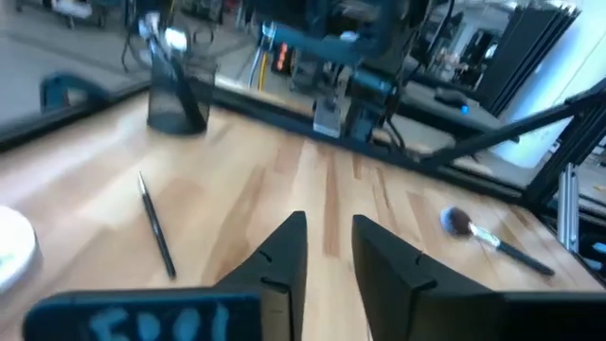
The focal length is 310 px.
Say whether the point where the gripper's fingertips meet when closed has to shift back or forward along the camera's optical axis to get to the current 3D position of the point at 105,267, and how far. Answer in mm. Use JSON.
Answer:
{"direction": "forward", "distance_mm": 114}

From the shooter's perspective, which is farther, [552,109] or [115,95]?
[552,109]

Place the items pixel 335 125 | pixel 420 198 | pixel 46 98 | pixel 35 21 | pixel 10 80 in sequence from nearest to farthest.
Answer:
pixel 46 98 → pixel 420 198 → pixel 335 125 → pixel 10 80 → pixel 35 21

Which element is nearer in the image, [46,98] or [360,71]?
[46,98]

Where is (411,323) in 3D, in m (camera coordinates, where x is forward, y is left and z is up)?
(0.062, -0.021, -0.030)

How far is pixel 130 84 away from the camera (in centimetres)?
47.1

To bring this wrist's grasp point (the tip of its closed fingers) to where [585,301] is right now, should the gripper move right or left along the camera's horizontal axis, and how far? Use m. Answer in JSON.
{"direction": "right", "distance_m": 0.024}

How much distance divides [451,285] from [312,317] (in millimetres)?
204

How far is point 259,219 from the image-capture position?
0.32m

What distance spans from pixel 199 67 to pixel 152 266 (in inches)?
10.53

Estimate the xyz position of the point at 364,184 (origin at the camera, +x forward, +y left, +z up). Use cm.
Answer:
(46.1, -8.7, -1.6)

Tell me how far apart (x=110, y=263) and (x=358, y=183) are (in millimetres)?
325

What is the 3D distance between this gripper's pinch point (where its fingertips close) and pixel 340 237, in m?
0.23

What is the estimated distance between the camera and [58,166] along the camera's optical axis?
29.7 cm

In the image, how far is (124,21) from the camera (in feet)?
11.35

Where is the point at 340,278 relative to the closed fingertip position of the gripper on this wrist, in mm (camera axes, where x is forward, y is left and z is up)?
(176, -22, -78)

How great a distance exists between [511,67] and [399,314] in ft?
13.71

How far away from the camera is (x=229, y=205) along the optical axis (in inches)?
12.88

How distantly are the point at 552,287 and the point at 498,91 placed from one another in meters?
3.79

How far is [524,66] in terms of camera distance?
10.943ft

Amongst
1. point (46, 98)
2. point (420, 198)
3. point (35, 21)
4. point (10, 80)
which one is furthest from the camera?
point (35, 21)

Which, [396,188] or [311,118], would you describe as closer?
[396,188]

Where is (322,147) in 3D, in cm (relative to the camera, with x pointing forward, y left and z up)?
(52.9, -2.9, 4.5)

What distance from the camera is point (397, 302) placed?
0.07 meters

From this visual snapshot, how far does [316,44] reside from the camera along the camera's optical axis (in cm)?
79.4

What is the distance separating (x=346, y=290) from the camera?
10.82 inches

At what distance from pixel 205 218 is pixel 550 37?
418.4 cm
